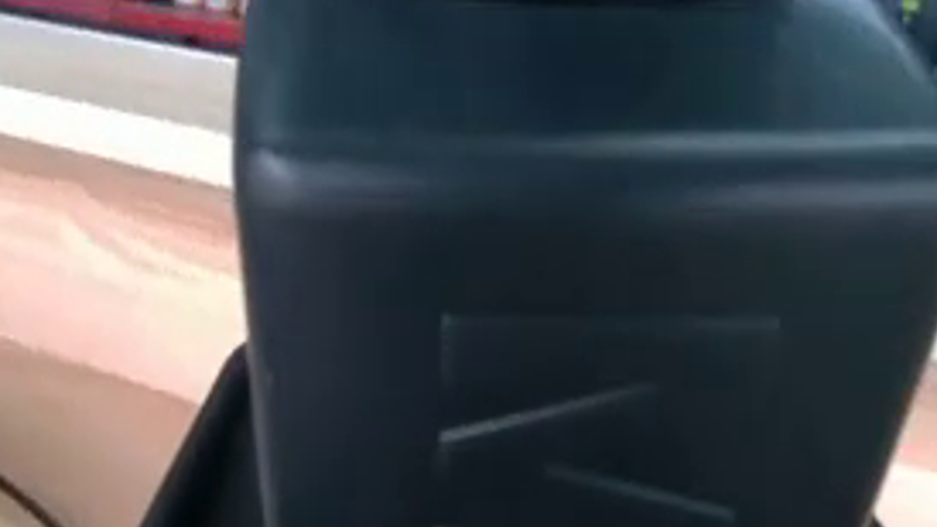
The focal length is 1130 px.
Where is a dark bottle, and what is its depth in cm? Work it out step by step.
Pixel: (589, 316)
Opposite edges: (251, 378), (918, 378)
Size in the image = 918 - 251 = 667 px
True size ≈ 3.5 cm
Depth = focal length × true size / size in the image = 1130 × 3.5 / 667 = 5.9 cm
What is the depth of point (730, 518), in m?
0.064
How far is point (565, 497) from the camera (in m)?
0.063
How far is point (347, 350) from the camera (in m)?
0.057
